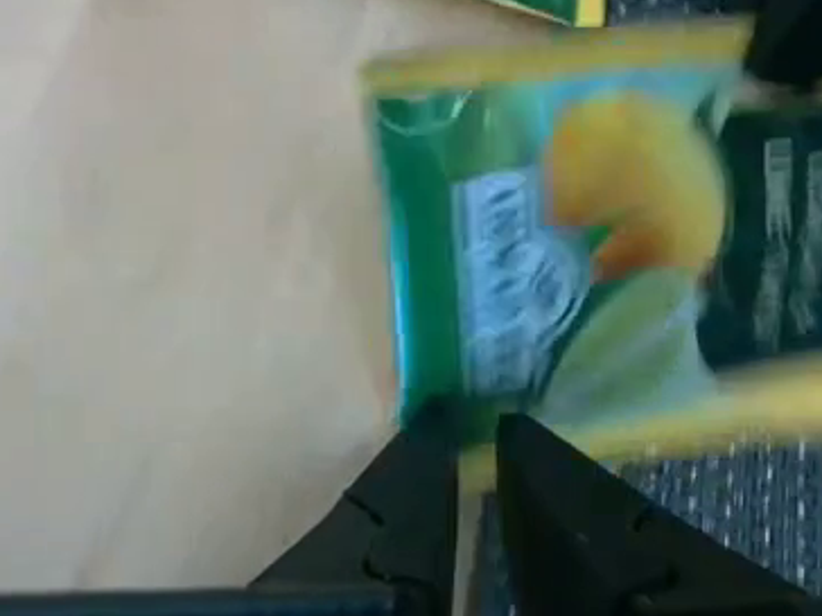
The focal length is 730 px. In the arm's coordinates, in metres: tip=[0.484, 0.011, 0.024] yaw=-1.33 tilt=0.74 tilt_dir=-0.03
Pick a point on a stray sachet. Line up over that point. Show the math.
Stray sachet: at (637, 213)
Spot straight below the gripper: (470, 448)
Gap right in the picture ~ 0.015 m
Gap up in the picture ~ 0.028 m
Picture right, in the arm's axes = (cos(yaw), sin(yaw)) = (cos(-1.33), sin(-1.33)) = (0.238, -0.971)
Picture up, in the arm's axes = (-sin(yaw), cos(yaw)) = (0.971, 0.238)
Move = gap right * picture right + gap up * picture up = 0.015 * (0.238, -0.971) + 0.028 * (0.971, 0.238) = (0.031, -0.008) m
New position = tip + move = (0.484, 0.011) + (0.031, -0.008) = (0.515, 0.003) m
Distance to move = sqrt(0.031**2 + (-0.008)**2) = 0.032 m
Lined up before the move (within 0.02 m)? 0.032 >= 0.02, so no
